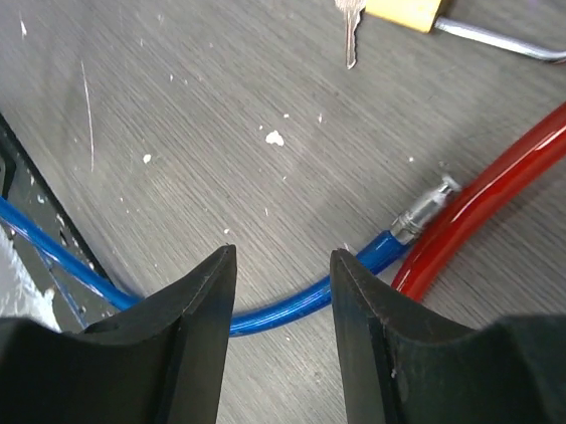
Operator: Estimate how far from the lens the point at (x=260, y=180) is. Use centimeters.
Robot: Roughly 20.2 cm from the viewpoint.
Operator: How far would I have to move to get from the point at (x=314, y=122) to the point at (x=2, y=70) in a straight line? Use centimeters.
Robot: Roughly 34.9 cm in a straight line.
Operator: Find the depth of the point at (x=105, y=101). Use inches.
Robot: 10.8 in.
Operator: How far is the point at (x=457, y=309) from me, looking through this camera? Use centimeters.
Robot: It's about 15.3 cm away.
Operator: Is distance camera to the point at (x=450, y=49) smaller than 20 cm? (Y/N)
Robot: Y
